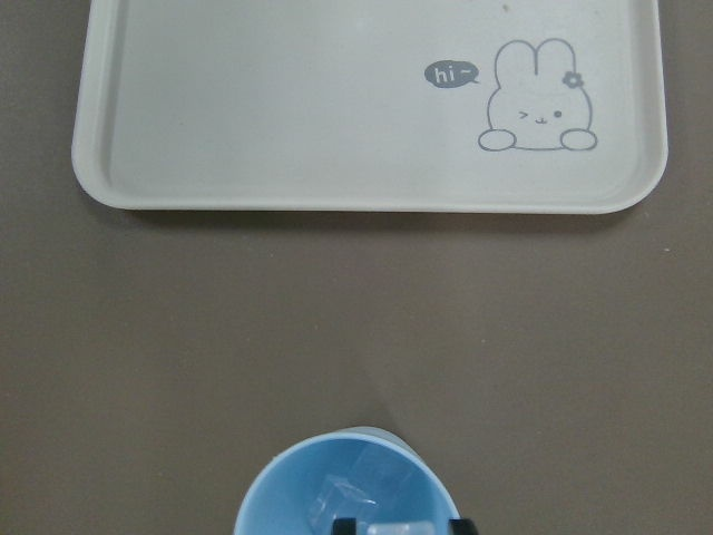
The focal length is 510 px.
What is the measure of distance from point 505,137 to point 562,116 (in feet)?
0.103

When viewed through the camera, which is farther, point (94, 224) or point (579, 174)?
point (94, 224)

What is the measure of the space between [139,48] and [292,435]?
9.19 inches

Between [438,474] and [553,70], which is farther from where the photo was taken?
[553,70]

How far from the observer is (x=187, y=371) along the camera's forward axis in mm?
265

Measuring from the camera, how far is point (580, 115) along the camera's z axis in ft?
0.877

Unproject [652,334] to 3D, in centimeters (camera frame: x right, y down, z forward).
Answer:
(14.2, 3.3, 24.8)

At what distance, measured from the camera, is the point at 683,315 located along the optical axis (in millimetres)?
248

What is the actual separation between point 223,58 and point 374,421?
21.5 cm

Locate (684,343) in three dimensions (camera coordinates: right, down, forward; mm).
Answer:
(157, 37, 246)

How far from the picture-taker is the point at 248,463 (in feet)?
0.837

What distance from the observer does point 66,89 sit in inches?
11.74

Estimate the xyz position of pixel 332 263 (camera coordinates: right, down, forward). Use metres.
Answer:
(-0.013, -0.001, 0.268)

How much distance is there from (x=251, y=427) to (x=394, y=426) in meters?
0.072

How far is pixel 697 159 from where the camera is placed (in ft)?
0.851

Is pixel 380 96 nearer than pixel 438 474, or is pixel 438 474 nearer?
pixel 438 474

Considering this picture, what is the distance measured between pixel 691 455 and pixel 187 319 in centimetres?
25.3

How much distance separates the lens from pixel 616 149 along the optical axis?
263 mm

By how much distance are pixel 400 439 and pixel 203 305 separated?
121 mm

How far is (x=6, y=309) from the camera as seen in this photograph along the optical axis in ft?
0.917

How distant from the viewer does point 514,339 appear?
254 millimetres
